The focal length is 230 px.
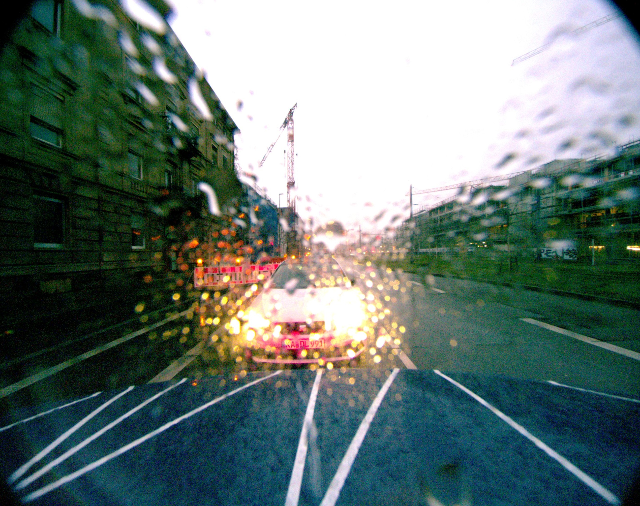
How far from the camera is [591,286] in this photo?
377 inches

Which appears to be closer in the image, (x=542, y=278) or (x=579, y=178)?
(x=542, y=278)

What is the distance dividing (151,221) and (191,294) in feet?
18.7

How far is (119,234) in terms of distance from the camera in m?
10.4

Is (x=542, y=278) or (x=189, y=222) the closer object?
(x=542, y=278)

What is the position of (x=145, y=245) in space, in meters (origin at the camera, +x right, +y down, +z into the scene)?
(-9.35, -0.41, 12.21)

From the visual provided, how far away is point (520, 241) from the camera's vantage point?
174 feet

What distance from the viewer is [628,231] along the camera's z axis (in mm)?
32715

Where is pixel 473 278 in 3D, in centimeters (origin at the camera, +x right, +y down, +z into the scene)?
(799, 133, 1163)

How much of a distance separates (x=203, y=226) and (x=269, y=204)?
1635cm

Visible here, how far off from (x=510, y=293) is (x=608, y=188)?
5090cm

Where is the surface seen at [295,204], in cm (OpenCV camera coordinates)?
(-414, -823, 3871)

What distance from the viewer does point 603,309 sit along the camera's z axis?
18.5ft

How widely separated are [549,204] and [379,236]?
36.6 m

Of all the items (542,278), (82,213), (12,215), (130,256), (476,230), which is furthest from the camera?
(476,230)

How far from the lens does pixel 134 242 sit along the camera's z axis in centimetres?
1225

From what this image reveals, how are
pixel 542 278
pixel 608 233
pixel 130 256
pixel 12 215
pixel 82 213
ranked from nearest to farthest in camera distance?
pixel 12 215 → pixel 82 213 → pixel 130 256 → pixel 542 278 → pixel 608 233

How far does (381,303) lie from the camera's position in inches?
279

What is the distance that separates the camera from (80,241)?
8.88m

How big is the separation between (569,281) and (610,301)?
21.8ft

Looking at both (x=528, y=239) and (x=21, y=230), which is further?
(x=528, y=239)

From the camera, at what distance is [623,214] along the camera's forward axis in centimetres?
3818

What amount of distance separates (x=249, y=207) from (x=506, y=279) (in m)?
22.4
